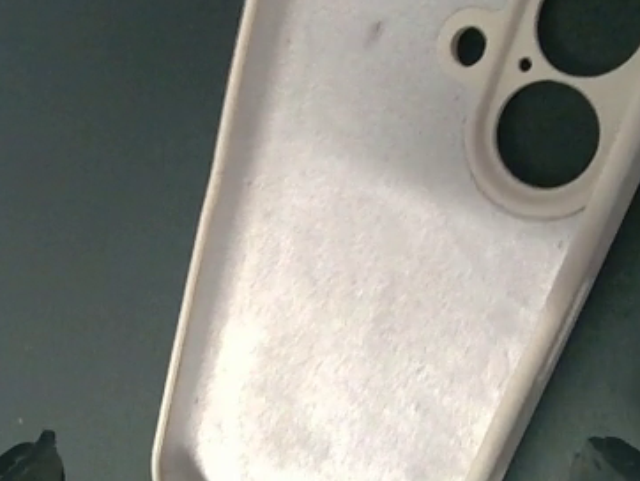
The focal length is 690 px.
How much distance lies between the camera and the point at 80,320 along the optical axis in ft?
0.690

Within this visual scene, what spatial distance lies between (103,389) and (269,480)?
74 millimetres

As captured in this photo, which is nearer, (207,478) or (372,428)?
(372,428)

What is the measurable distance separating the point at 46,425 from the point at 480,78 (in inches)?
7.67

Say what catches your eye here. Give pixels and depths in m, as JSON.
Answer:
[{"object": "cream phone case", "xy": [412, 289], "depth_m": 0.124}]

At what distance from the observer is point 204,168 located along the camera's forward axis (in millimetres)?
162

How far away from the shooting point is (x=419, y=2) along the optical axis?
116mm

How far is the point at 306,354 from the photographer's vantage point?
144mm

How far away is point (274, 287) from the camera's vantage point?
14.7cm

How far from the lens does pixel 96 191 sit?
0.195m

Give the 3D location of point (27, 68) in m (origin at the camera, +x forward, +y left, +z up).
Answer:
(0.212, 0.091, 0.054)

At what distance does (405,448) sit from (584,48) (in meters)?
0.076

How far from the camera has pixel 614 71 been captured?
0.098 meters

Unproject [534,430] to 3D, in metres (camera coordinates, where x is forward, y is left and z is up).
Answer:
(0.115, -0.035, -0.031)

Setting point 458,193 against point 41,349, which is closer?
point 458,193

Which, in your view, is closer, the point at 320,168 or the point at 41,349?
the point at 320,168

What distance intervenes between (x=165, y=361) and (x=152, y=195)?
4.4 centimetres

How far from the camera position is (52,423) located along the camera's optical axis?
0.232m
